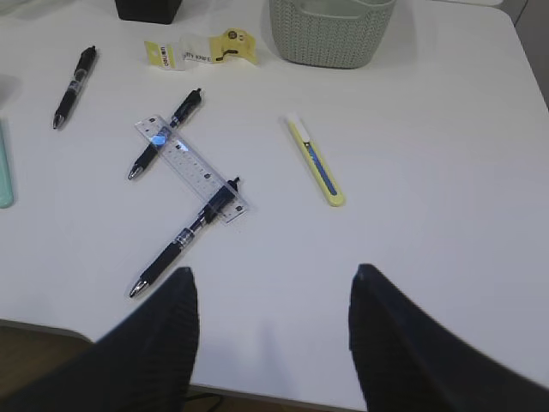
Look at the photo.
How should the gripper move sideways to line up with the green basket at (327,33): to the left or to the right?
right
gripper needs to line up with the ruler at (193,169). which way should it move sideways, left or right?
left
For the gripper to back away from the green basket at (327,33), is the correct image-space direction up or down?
down
